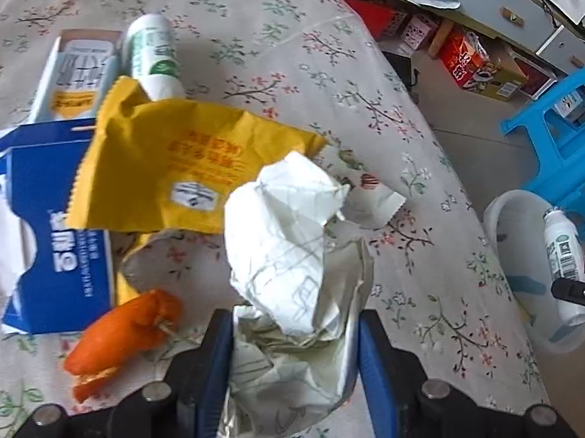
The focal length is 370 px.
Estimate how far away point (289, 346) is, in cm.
10.7
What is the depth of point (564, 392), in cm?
64.7
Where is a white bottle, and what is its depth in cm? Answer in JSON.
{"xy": [565, 255], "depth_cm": 26.5}
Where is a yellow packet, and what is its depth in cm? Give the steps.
Pixel: (161, 165)
Edges: (180, 228), (216, 104)
Span in the image = √((216 - 180)² + (228 - 104)²) = 129 px
Physical span ≈ 6.2 cm
Distance = focal length · physical span / span in the image = 370 · 6.2 / 129 = 17.8 cm
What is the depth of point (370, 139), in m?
0.287
